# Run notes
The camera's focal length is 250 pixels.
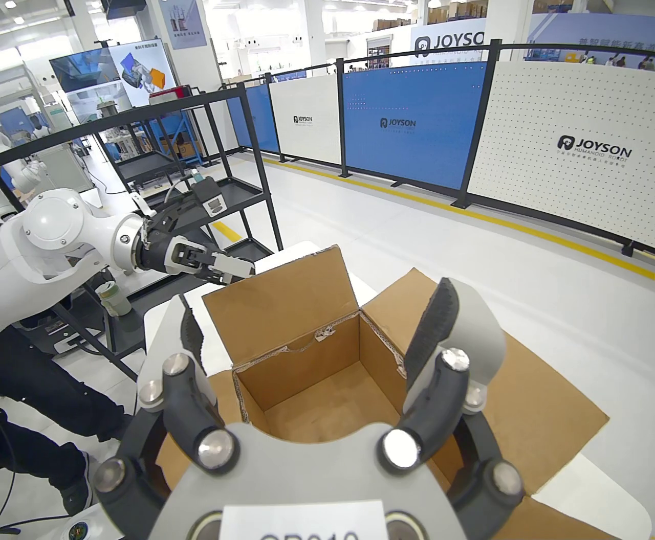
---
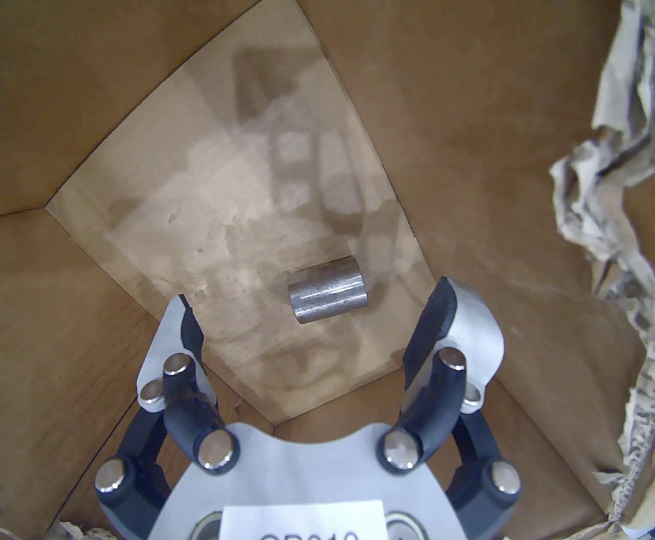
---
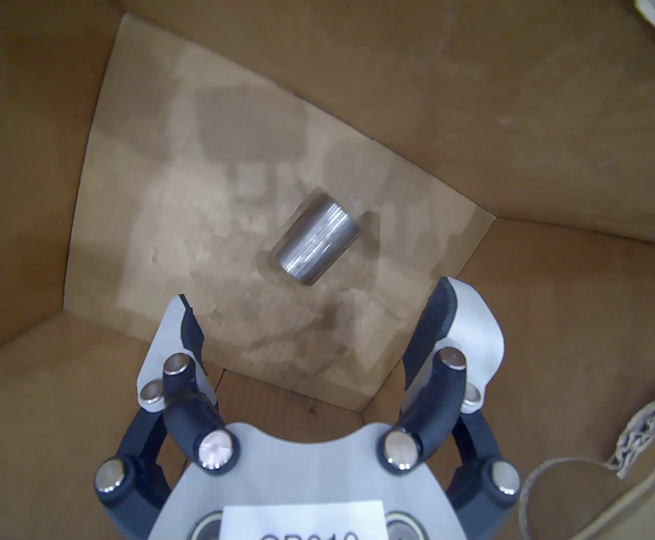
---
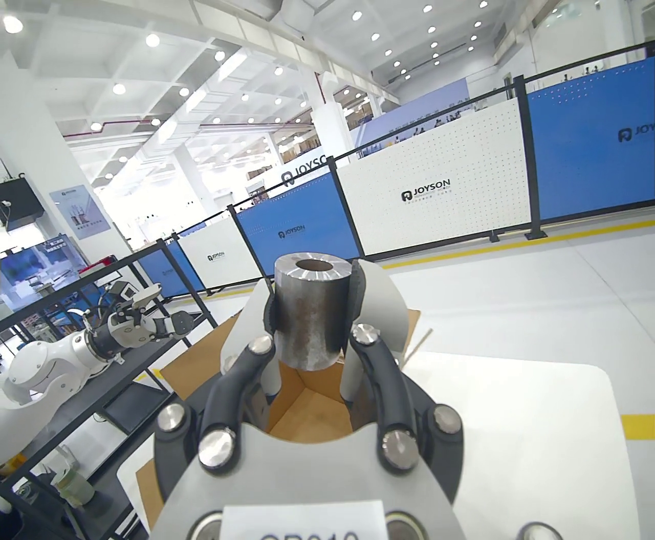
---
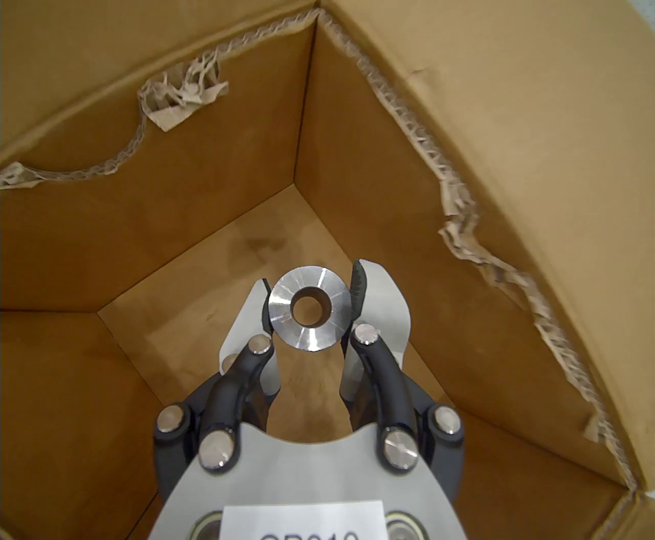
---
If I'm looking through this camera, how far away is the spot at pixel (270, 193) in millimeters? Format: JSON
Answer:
{"answer_mm": 258}
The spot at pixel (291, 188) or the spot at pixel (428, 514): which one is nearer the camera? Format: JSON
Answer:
{"answer": "spot at pixel (428, 514)"}
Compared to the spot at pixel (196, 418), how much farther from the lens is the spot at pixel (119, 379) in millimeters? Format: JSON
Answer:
{"answer_mm": 126}
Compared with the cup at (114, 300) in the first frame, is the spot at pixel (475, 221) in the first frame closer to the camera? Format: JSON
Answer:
{"answer": false}
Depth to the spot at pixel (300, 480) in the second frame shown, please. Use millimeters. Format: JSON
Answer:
{"answer_mm": 62}
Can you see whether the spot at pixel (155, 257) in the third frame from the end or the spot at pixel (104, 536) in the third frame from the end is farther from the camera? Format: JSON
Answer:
{"answer": "spot at pixel (155, 257) in the third frame from the end"}
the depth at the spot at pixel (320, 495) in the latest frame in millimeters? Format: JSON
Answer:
{"answer_mm": 61}
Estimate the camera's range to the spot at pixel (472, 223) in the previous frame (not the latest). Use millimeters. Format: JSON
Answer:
{"answer_mm": 2089}
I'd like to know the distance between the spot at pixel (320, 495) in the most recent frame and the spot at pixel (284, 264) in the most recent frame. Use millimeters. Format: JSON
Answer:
{"answer_mm": 209}
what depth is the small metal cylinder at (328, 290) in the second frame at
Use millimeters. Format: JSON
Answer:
{"answer_mm": 184}
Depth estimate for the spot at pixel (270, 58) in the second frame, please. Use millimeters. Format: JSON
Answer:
{"answer_mm": 149}
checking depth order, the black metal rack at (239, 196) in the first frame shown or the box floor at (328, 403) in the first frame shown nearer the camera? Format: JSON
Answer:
{"answer": "box floor"}
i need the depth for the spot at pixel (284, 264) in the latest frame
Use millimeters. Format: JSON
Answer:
{"answer_mm": 258}
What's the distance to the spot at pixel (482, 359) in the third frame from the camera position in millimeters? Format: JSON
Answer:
{"answer_mm": 80}
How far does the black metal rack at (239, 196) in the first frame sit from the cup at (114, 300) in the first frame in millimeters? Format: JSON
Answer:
{"answer_mm": 591}
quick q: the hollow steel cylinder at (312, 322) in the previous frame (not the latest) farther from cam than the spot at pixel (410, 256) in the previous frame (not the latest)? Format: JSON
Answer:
{"answer": false}
